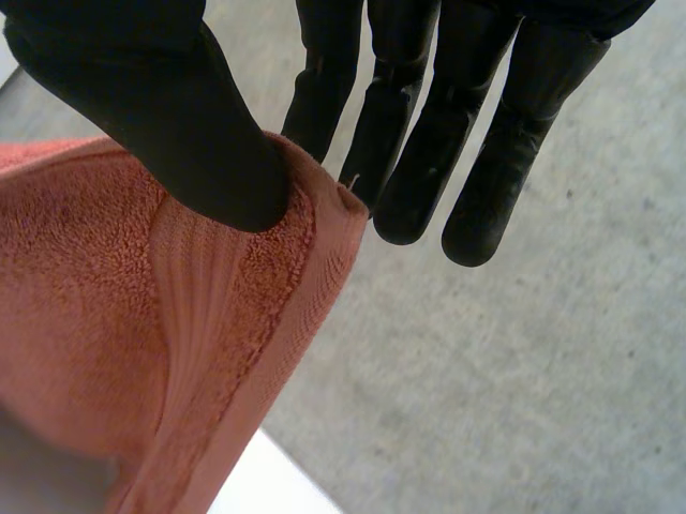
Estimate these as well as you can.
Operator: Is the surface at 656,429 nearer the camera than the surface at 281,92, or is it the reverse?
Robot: surface at 656,429
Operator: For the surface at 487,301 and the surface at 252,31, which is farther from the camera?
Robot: surface at 252,31
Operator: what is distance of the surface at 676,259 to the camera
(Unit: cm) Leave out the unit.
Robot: 60.1
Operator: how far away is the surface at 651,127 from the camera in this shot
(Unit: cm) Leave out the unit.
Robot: 62.4
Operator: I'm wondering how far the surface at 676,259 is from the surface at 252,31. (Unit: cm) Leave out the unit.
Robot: 77.4
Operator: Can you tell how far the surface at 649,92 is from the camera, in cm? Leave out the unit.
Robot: 62.9
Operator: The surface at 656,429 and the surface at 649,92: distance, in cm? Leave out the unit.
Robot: 49.3
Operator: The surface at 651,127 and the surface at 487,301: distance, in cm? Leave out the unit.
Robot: 35.5
